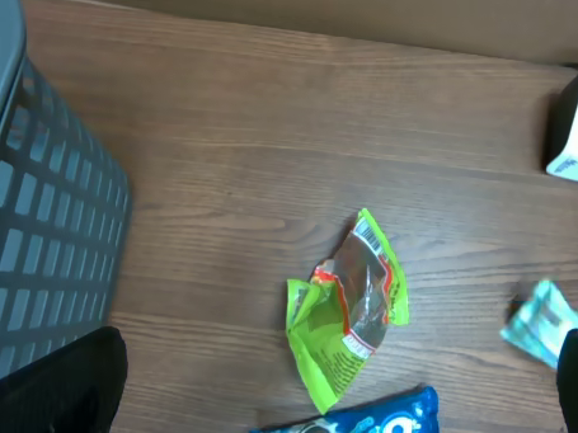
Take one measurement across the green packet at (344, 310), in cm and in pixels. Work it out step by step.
True size: about 14.2 cm
Endpoints: (295, 357), (396, 261)
Apparent size = sqrt((396 - 295)^2 + (357 - 261)^2) = 139 px
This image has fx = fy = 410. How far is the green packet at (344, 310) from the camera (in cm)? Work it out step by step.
Depth = focal length * true size / apparent size = 410 * 14.2 / 139 = 41.9 cm
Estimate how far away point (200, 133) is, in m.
0.505
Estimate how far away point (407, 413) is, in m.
0.411
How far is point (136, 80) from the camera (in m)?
0.518
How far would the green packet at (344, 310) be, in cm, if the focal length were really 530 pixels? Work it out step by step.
Depth = focal length * true size / apparent size = 530 * 14.2 / 139 = 54.1 cm
